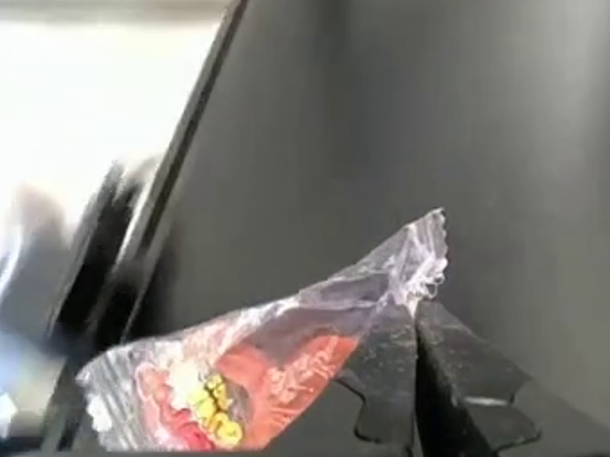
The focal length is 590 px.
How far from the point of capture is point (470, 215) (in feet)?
0.890

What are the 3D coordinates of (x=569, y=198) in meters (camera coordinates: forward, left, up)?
(0.266, -0.125, 0.014)

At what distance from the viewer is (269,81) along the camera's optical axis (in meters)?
0.346

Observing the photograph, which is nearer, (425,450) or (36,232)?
(425,450)

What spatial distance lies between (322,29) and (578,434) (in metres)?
0.338

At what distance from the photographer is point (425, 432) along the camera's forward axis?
0.299ft

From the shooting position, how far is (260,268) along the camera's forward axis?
10.92 inches

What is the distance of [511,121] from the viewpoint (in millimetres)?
297

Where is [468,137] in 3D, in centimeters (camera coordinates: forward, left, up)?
(29.6, -8.5, 4.7)

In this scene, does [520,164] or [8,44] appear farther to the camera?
[8,44]

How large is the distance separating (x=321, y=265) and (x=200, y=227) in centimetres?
6.7

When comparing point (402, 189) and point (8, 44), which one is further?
point (8, 44)

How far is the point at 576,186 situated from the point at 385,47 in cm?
14.1

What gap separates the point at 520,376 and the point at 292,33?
1.073 feet

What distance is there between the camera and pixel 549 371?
0.225 meters

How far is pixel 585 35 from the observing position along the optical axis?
1.054 feet

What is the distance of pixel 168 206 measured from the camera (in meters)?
0.310
